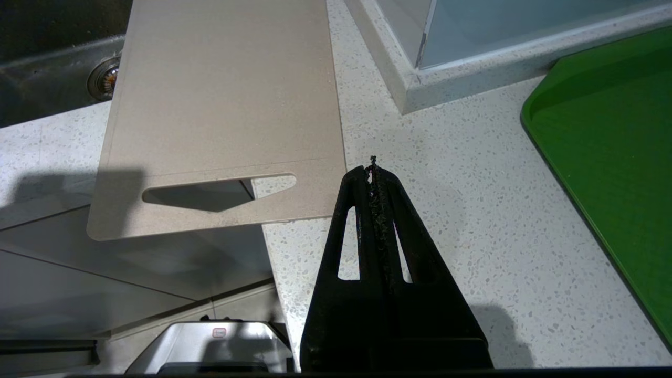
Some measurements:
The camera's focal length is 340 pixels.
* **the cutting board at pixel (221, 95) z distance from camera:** 38.8 centimetres
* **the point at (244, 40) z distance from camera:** 42.1 centimetres
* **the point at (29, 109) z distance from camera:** 62.5 centimetres
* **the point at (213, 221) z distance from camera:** 32.8 centimetres
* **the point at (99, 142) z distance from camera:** 36.9 centimetres
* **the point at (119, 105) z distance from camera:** 38.5 centimetres
